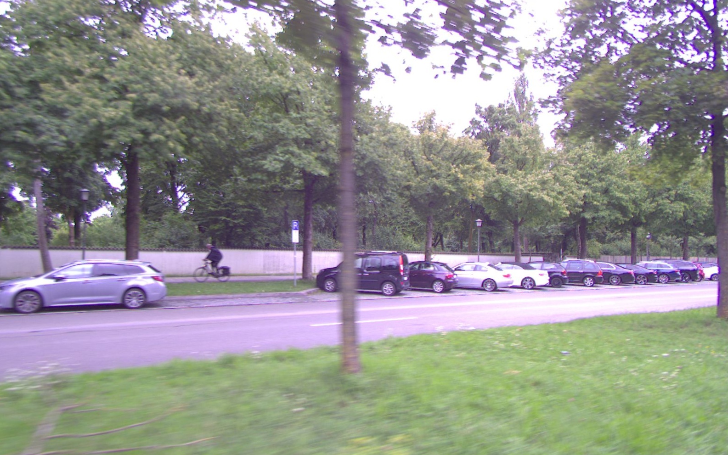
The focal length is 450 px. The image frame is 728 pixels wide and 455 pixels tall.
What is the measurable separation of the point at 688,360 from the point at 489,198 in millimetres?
25747

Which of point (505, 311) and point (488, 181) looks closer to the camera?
point (505, 311)

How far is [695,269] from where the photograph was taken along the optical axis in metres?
37.4

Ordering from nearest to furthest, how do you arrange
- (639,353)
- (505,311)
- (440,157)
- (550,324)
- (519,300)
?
(639,353) → (550,324) → (505,311) → (519,300) → (440,157)

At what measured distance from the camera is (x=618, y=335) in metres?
7.19

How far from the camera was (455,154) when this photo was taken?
26408 millimetres

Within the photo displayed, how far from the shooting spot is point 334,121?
4.45 meters

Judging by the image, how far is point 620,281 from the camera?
2975 centimetres

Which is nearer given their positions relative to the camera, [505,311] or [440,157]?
[505,311]

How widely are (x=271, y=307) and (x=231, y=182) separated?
41.0 feet

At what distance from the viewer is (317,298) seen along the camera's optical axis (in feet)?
53.8

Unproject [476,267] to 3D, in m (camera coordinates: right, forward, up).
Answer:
(5.74, 23.47, -1.98)

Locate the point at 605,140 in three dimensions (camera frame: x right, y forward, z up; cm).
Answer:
(419, 820, 145)

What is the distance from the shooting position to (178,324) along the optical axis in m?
9.16

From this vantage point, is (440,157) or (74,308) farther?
(440,157)

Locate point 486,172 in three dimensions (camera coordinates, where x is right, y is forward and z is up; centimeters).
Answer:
(784, 2972, 336)

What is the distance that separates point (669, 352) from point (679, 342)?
39.0 inches

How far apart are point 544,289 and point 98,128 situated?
19.4 m

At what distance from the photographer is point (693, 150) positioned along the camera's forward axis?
31.6ft

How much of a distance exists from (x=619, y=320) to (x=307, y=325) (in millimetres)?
6171

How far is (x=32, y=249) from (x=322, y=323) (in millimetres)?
22876

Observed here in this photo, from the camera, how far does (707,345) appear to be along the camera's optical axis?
6518 millimetres

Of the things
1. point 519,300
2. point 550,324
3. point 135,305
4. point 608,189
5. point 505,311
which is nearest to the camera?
point 550,324
